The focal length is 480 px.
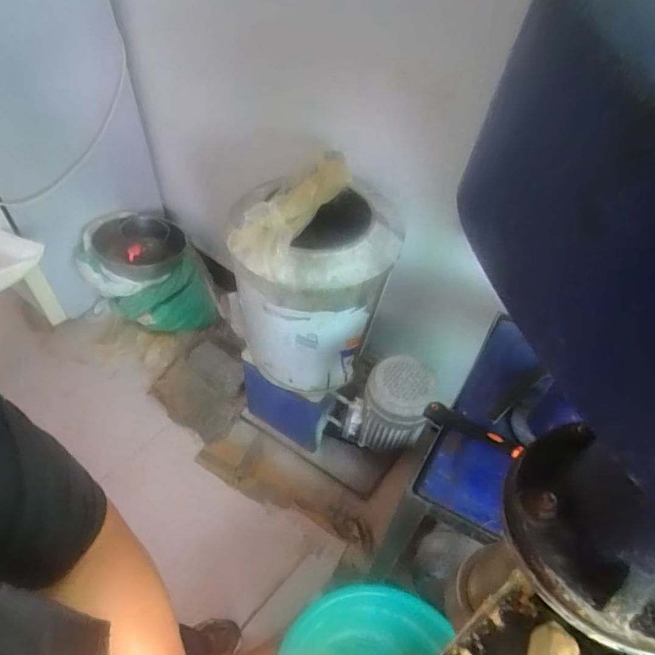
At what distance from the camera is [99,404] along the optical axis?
157.1cm

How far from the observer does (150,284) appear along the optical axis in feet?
5.58

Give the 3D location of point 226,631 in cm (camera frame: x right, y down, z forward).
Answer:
(-26.0, 78.3, 112.7)

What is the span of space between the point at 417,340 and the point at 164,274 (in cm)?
91.6

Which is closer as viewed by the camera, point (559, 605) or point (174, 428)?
point (559, 605)

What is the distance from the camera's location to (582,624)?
10.70 inches

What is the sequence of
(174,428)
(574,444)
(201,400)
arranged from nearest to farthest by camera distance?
1. (574,444)
2. (174,428)
3. (201,400)

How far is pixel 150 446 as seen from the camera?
1.49 meters

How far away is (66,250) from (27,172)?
1.072ft

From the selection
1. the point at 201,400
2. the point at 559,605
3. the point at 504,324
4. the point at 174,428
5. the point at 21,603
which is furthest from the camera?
the point at 201,400

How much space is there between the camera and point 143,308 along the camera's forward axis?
171.2 cm

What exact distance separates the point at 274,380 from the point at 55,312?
103.3 cm

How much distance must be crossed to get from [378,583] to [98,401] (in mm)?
1121

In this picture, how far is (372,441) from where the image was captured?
1312mm

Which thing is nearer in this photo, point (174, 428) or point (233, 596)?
point (233, 596)

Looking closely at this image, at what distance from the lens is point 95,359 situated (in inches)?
69.17

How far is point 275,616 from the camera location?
3.782ft

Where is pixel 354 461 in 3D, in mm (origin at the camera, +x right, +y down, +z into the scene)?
(76, 412, 1434)

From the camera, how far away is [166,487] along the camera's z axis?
1.42m

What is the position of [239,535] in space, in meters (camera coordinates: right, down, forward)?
(-0.261, 0.618, 1.333)

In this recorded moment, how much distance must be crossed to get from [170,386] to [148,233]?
2.018ft

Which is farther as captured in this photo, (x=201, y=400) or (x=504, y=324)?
(x=201, y=400)

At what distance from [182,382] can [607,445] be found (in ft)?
5.33
